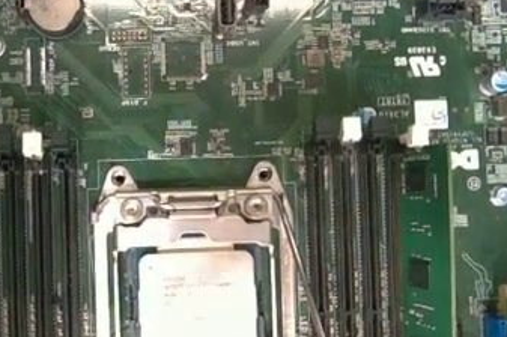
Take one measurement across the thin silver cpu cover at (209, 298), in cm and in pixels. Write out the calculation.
Real size ≈ 7.6 cm
Edges: (95, 303), (295, 295)
Apparent size = √((295 − 95)² + (303 − 295)²) = 200 px
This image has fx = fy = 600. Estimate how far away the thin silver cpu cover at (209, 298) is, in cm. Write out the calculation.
Distance from the camera = focal length × real size / apparent size = 600 × 7.6 / 200 = 22.8 cm
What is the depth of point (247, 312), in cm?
22.0
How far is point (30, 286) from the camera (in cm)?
22.5
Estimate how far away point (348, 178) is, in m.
0.226
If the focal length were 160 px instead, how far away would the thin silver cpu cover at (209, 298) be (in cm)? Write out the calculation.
Distance from the camera = focal length × real size / apparent size = 160 × 7.6 / 200 = 6.1 cm
